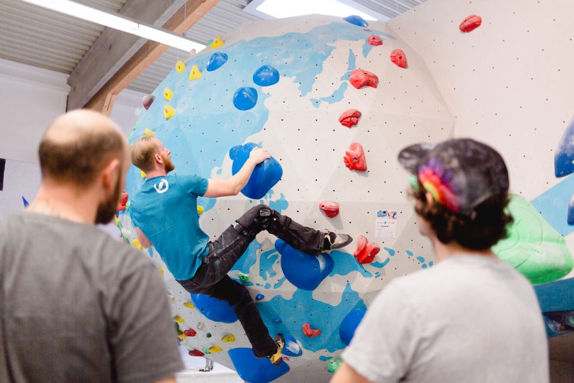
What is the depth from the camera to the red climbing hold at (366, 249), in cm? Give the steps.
Edge pixels: (372, 242), (359, 263)
Actual size parallel to the image plane ≈ 14.9 cm
Size in the image = sqrt((372 - 359)^2 + (263 - 242)^2) = 25 px
Focal length ≈ 520 px
Depth = focal length * actual size / size in the image = 520 * 14.9 / 25 = 309.9 cm
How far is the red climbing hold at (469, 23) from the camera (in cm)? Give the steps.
Edge pixels: (459, 30), (481, 17)
Actual size parallel to the image plane ≈ 17.4 cm
Size in the image = sqrt((481 - 459)^2 + (30 - 17)^2) = 26 px
Depth = focal length * actual size / size in the image = 520 * 17.4 / 26 = 348.0 cm
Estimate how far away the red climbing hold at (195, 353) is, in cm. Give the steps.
Edge pixels: (188, 353), (204, 353)
Actual size parallel to the image plane ≈ 12.4 cm
Size in the image = 204 - 188 = 16 px
Depth = focal length * actual size / size in the image = 520 * 12.4 / 16 = 403.0 cm
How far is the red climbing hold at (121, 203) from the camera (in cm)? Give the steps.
Edge pixels: (125, 192), (120, 210)
Actual size parallel to the image plane ≈ 14.2 cm
Size in the image = sqrt((125 - 120)^2 + (210 - 192)^2) = 19 px
Depth = focal length * actual size / size in the image = 520 * 14.2 / 19 = 388.6 cm
